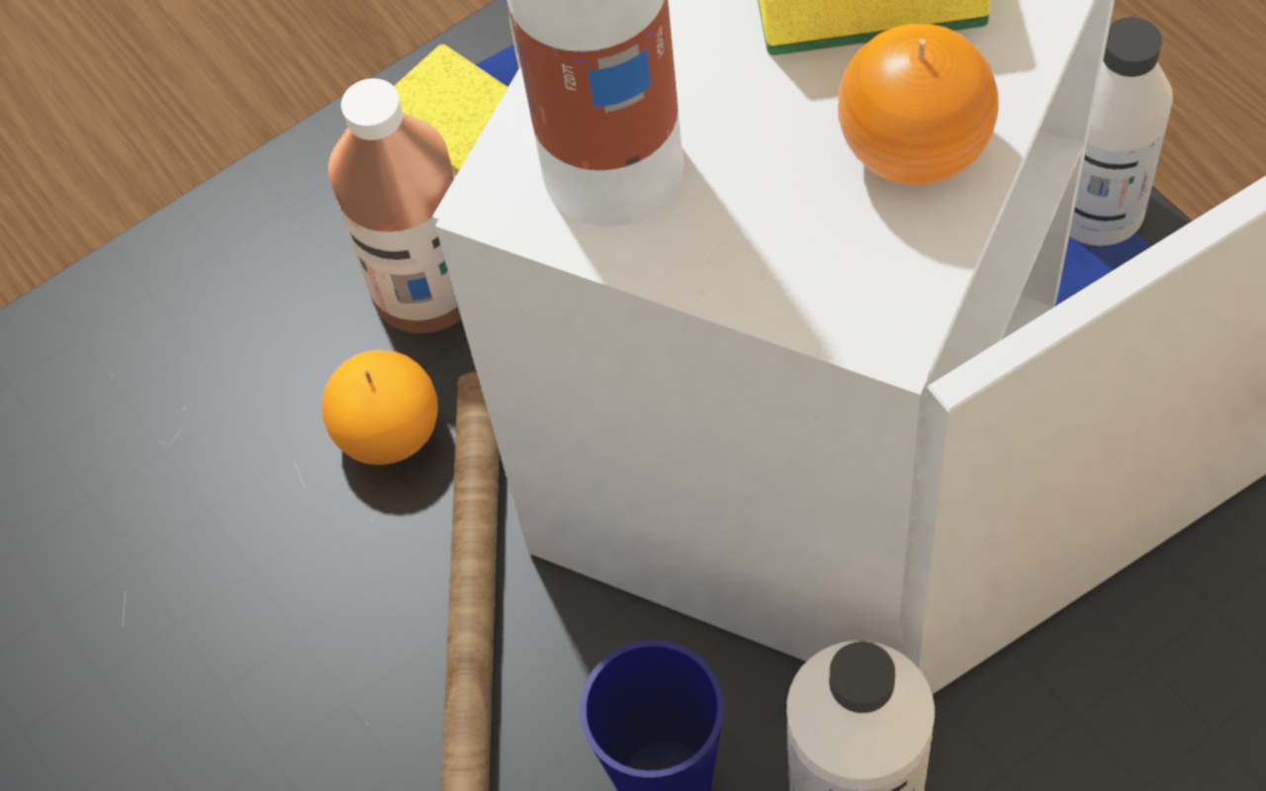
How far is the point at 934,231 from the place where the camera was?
2.776ft

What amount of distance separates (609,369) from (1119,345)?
21.8cm

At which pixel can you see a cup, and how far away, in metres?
[654, 717], 1.063 metres

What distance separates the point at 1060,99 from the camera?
1.031 m

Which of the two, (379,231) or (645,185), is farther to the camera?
(379,231)

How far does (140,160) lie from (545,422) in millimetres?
1229

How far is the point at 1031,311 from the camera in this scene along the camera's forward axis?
1188mm

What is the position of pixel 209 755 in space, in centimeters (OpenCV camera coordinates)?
(-22.6, 19.2, 110.5)

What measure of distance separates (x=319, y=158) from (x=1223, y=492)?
1.901ft

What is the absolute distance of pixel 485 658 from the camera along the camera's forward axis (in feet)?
3.603

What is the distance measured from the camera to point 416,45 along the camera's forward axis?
214.6cm

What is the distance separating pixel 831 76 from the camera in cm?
88.9

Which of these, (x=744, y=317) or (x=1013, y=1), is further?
(x=1013, y=1)

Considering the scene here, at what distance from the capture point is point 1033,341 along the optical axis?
0.817 m

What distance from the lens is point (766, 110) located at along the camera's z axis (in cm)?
88.3

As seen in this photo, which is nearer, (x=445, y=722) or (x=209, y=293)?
(x=445, y=722)

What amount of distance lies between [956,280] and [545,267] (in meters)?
0.168

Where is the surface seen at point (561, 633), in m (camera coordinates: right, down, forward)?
(-0.039, 0.129, 1.124)
